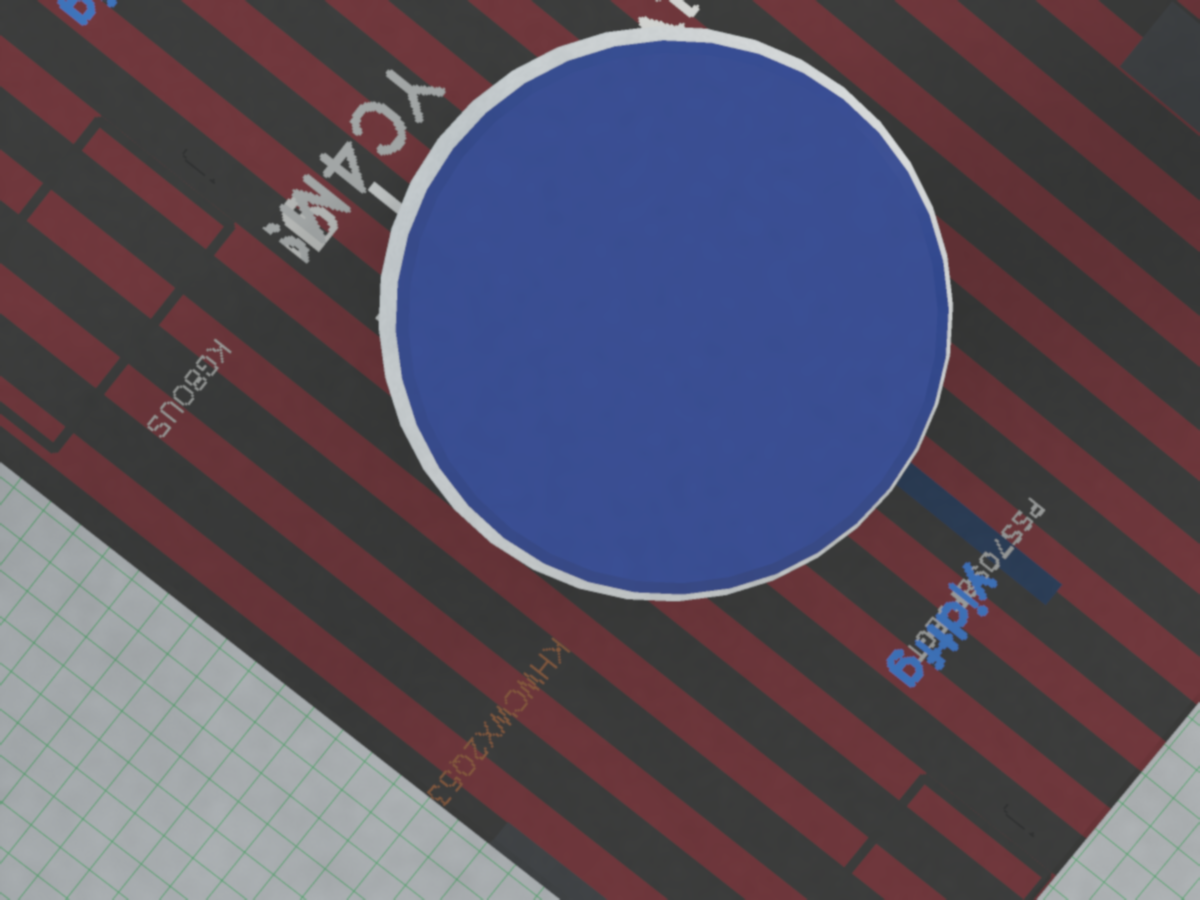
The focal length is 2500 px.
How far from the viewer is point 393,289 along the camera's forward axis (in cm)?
38.1

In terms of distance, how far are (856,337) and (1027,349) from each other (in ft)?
0.484

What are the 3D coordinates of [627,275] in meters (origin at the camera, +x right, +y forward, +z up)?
(0.004, 0.364, 0.025)

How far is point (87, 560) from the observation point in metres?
1.158

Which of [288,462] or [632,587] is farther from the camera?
[288,462]

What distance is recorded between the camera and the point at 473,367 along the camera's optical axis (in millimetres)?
365

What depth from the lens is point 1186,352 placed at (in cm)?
50.6

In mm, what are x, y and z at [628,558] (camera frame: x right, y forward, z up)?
(4, 367, -16)

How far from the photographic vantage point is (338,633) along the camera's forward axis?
0.506 m

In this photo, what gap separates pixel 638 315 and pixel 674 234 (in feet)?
0.042

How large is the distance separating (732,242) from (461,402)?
0.150 ft

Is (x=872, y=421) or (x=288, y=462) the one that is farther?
(x=288, y=462)

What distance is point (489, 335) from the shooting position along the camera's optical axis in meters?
0.364

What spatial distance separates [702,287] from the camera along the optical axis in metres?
0.364

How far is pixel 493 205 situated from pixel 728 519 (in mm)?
57

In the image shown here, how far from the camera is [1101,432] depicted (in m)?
0.507
